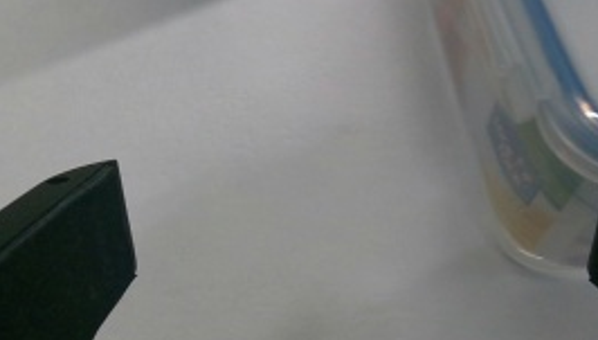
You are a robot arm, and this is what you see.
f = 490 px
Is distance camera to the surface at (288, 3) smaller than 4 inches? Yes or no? no
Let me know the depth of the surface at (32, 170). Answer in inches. 7.1 inches
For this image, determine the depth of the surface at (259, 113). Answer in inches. 7.4 inches
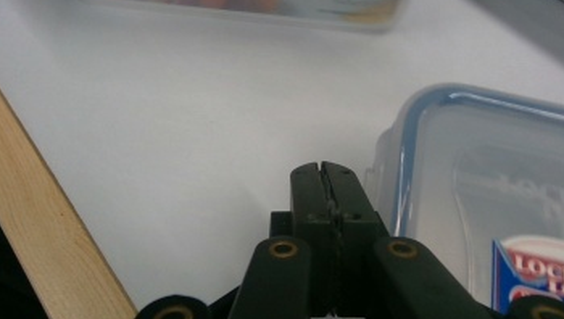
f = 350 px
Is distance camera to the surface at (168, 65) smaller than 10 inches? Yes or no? yes
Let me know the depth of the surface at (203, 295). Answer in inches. 5.1 inches
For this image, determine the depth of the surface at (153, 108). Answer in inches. 6.5 inches
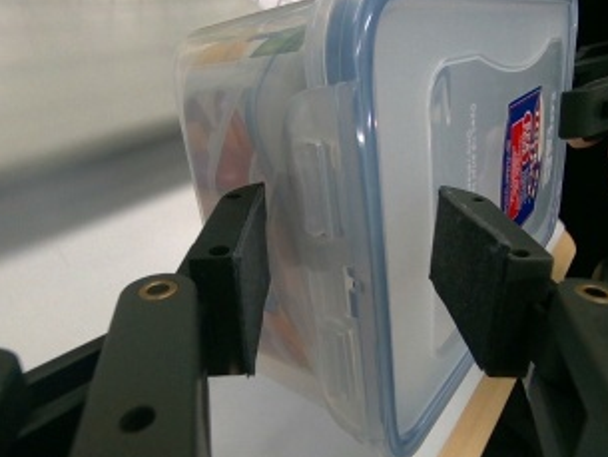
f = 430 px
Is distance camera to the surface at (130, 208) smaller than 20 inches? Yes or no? yes
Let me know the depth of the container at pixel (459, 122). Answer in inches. 6.2 inches
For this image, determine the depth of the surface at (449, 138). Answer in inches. 6.0 inches
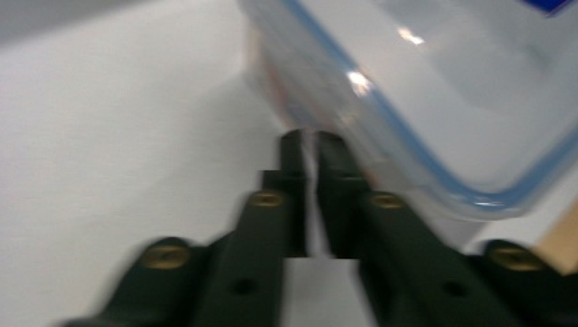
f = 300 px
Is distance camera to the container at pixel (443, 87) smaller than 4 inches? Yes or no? no
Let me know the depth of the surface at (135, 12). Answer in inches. 6.3 inches
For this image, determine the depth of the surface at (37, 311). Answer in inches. 4.1 inches
